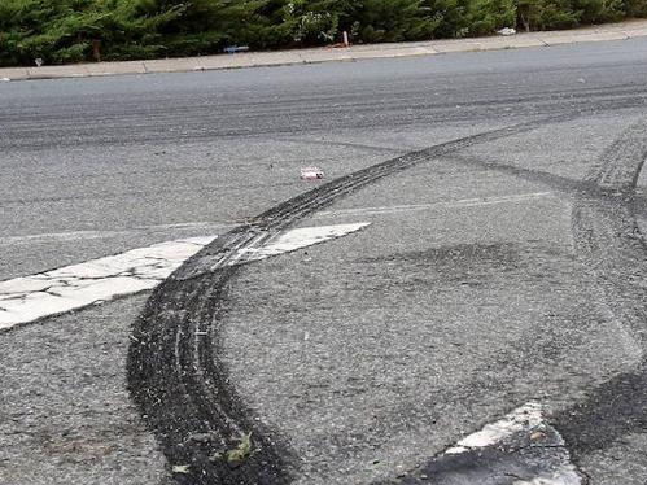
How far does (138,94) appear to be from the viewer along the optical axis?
11.5 metres

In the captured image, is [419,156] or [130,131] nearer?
[419,156]

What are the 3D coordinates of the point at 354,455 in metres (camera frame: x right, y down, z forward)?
(0.08, 0.52, 3.06)

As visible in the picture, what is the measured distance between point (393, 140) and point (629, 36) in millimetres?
10415

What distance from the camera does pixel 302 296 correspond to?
4517 millimetres

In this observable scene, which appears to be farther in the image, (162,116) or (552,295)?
(162,116)

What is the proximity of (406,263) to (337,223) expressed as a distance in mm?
833

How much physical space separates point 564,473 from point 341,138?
556 cm

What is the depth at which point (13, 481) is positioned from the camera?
9.89ft

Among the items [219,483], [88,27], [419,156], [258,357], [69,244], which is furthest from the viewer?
[88,27]

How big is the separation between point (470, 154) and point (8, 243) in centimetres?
302

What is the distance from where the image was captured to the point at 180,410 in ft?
11.2

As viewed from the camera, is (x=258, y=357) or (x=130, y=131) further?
(x=130, y=131)

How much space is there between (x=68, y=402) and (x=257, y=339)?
2.34ft

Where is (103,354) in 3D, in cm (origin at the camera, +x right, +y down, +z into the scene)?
(-67, 34, 394)

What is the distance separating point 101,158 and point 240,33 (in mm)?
8314

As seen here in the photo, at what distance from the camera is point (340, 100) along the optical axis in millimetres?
10451

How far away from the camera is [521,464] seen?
297 cm

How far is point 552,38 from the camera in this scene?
672 inches

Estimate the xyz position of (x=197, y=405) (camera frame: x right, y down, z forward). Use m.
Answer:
(-0.34, 0.44, 3.45)

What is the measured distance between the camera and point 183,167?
7302 millimetres

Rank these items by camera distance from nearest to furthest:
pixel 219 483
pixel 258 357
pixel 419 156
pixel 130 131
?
pixel 219 483, pixel 258 357, pixel 419 156, pixel 130 131

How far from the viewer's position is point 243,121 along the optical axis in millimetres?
9265
